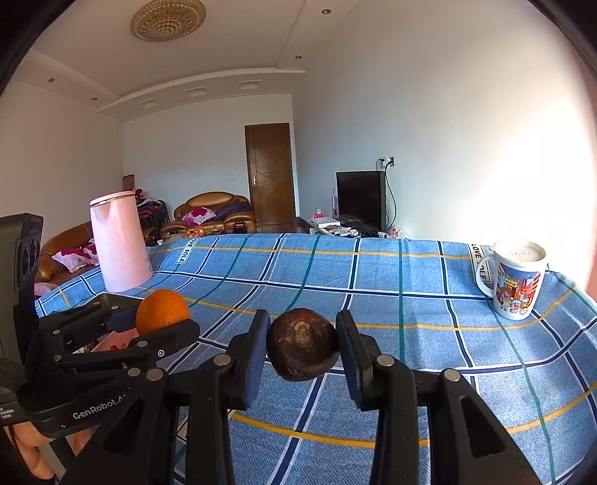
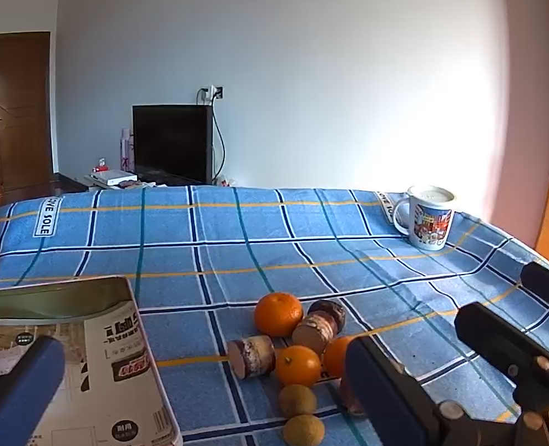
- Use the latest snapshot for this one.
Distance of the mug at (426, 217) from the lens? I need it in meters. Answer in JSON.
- {"estimate_m": 0.56}
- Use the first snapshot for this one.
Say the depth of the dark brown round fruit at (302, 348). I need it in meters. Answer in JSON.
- {"estimate_m": 0.10}
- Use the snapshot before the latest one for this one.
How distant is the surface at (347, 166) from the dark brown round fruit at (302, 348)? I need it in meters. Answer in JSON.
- {"estimate_m": 2.40}
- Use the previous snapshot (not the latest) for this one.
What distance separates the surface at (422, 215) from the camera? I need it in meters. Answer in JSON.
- {"estimate_m": 1.34}
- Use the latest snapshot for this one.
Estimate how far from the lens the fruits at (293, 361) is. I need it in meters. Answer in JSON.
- {"estimate_m": 0.24}
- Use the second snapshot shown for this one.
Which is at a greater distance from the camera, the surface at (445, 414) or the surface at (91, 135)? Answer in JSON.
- {"estimate": "surface at (91, 135)"}
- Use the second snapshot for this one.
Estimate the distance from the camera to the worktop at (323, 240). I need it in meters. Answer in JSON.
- {"estimate_m": 0.56}
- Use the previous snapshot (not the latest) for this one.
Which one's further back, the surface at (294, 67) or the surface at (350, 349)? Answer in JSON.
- {"estimate": "surface at (294, 67)"}
